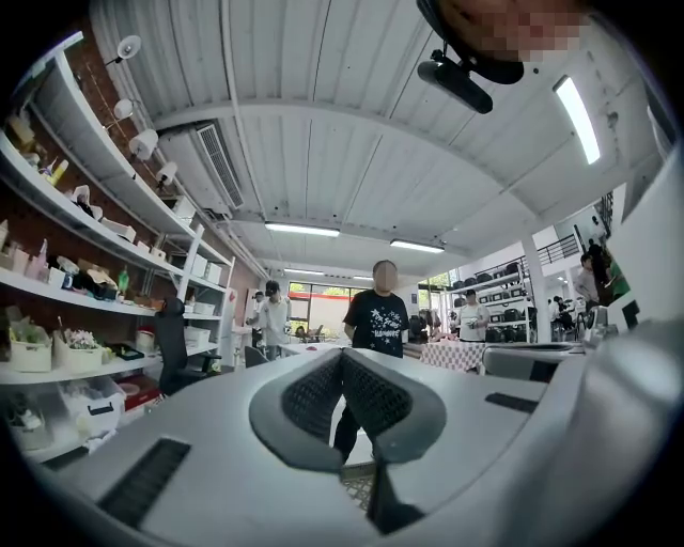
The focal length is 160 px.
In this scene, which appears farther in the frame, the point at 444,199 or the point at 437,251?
the point at 437,251

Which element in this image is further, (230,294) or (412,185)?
(230,294)

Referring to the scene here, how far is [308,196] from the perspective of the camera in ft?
7.61

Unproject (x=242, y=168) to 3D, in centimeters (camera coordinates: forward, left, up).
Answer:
(174.7, 133.0, 139.4)

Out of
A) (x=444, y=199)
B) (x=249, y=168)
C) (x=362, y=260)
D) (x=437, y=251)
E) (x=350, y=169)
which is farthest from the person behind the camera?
(x=362, y=260)

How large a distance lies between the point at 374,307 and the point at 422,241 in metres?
2.86

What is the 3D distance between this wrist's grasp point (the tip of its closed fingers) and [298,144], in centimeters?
209.5

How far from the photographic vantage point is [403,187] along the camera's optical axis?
2.04m

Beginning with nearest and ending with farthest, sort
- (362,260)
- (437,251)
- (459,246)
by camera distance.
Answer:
(437,251) → (459,246) → (362,260)

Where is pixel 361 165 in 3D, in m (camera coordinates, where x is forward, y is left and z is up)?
(1.766, -0.258, 1.317)

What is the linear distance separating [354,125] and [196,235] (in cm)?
193.3

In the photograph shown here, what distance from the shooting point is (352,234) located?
116.47 inches

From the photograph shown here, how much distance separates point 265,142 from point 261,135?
0.10m

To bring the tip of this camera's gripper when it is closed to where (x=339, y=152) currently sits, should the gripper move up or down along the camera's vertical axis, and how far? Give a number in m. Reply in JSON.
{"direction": "up", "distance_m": 1.435}

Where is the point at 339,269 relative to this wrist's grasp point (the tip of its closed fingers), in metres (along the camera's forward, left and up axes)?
(4.888, 0.057, 0.107)

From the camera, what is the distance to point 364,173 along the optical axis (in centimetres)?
188.3

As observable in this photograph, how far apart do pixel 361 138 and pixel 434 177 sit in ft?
3.61

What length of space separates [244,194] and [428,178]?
277.8 centimetres

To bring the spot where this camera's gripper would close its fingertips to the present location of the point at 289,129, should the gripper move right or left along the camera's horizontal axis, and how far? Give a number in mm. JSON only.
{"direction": "left", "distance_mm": 552}

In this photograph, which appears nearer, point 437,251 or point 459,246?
point 437,251

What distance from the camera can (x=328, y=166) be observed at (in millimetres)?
1802

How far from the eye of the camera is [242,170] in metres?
1.78

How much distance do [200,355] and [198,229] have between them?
4.447 ft

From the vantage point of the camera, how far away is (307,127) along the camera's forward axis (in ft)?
4.31

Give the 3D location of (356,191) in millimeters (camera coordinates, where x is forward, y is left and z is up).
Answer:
(2187, -226, 1160)

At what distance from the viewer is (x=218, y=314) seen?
6.977 ft

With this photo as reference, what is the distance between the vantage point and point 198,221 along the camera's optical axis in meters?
2.11
